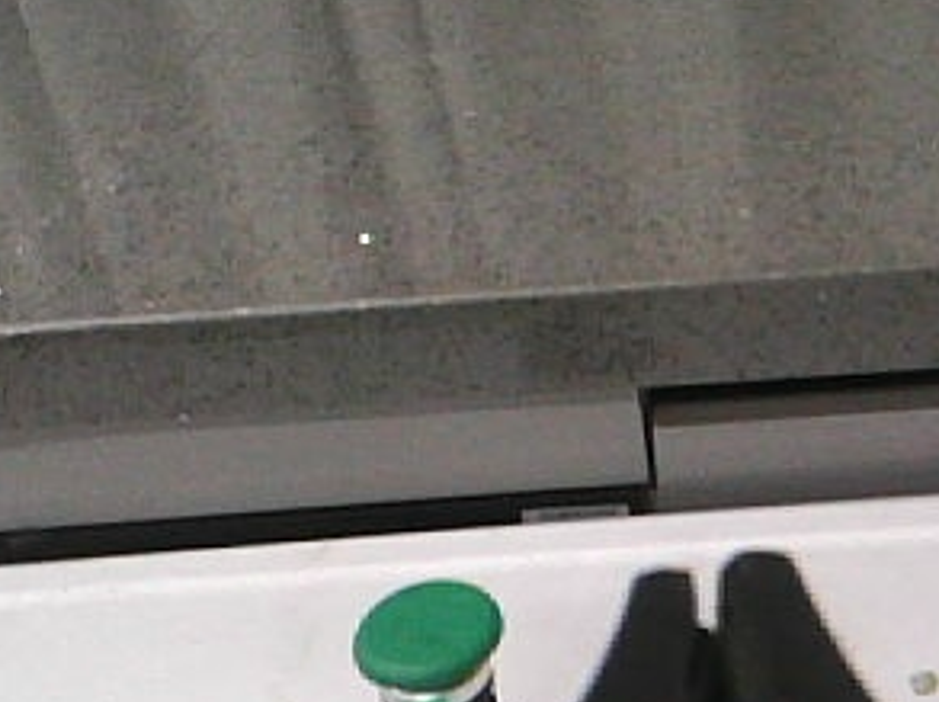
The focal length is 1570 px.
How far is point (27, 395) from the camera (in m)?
0.54
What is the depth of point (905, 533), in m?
0.55
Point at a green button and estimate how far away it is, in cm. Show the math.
Location: (427, 639)
Edges: (357, 636), (501, 636)
Size in the image = 501 - 357 = 144 px
Actual size ≈ 3.7 cm
Distance from the camera = focal length * actual size / size in the image = 1570 * 3.7 / 144 = 40.3 cm
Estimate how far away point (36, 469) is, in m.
0.56
